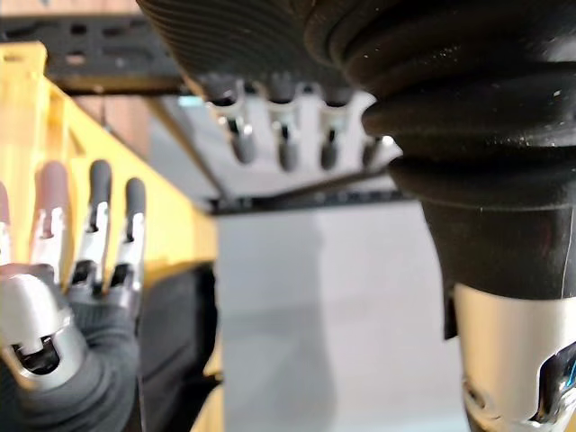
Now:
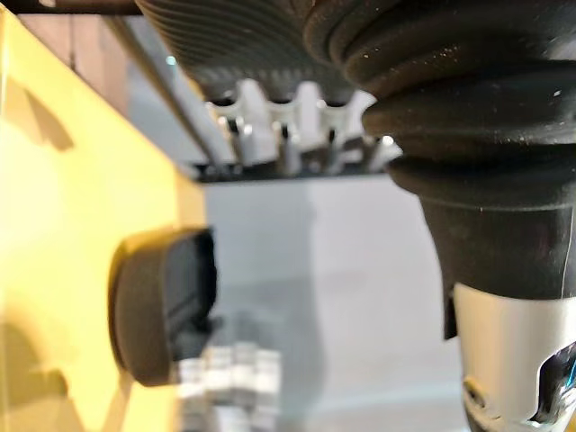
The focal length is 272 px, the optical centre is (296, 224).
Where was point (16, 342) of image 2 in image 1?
hidden
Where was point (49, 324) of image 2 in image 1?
hidden
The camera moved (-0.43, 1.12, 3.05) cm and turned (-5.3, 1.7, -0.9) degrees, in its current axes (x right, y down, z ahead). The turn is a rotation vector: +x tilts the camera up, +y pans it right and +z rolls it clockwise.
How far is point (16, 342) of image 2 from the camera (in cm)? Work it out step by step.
In image 1: hidden, so can't triangulate
Depth by eye ≈ 12.8 cm
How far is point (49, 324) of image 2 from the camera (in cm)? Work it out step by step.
In image 1: hidden, so can't triangulate
Depth by eye ≈ 15.1 cm
